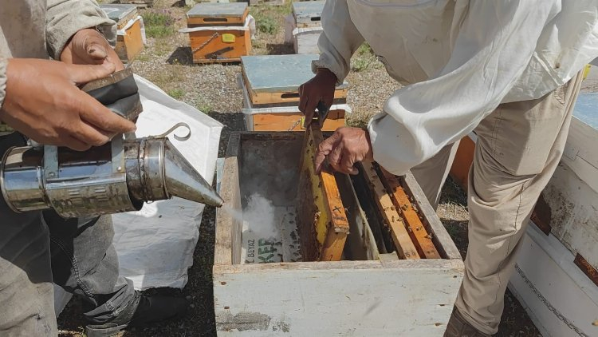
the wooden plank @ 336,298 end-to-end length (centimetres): 43
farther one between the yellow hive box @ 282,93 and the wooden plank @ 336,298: yellow hive box
